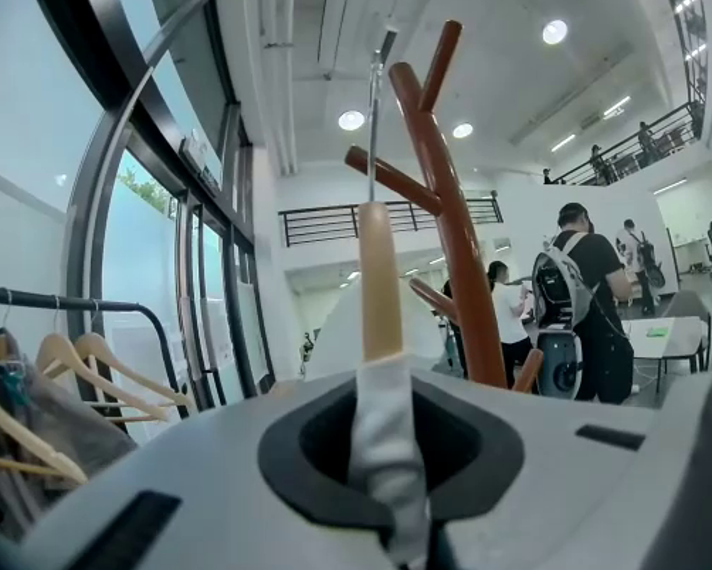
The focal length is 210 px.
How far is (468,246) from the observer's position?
0.165 metres

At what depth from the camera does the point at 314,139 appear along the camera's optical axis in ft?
13.447

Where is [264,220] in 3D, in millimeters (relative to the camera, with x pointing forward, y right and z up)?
(3241, -1480, 1007)

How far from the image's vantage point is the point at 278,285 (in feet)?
11.118

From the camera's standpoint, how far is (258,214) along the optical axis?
10.541 ft

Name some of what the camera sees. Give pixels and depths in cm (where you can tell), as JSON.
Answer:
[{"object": "hanger", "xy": [379, 282]}, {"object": "brown coat rack", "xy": [447, 211], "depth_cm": 16.8}]

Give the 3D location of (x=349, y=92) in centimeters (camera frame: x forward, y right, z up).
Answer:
(321.6, -22.5, 368.4)

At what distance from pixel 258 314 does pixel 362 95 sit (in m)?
4.393

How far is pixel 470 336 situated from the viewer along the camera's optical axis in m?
0.165

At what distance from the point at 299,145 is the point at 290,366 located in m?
4.406

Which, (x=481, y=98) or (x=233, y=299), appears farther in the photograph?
(x=481, y=98)

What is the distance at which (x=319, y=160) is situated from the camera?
4.728 m

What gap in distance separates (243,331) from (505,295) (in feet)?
8.708

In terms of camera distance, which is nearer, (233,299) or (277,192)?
(233,299)

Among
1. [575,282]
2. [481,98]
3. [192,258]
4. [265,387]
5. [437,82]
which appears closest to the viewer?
[437,82]

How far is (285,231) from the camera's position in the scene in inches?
169.74

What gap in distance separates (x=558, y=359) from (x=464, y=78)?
5.137m

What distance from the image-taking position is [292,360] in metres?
3.200
